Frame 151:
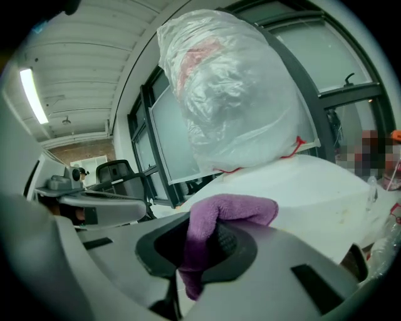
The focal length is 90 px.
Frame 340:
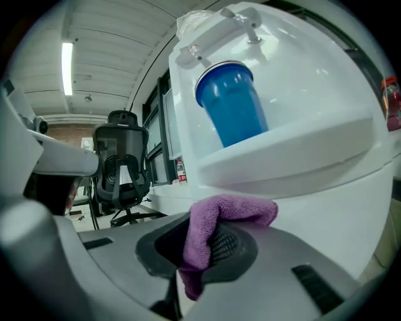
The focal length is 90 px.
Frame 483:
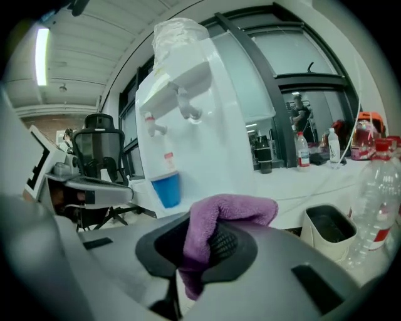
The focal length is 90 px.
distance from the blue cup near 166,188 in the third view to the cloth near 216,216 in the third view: 15.2 cm
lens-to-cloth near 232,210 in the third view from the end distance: 6.9 cm
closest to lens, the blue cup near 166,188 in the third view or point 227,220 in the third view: Point 227,220 in the third view
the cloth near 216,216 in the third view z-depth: 7.1 cm
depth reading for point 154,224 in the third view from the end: 6.5 cm
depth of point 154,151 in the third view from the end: 126.6 cm
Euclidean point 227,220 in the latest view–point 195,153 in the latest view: 16.0 cm
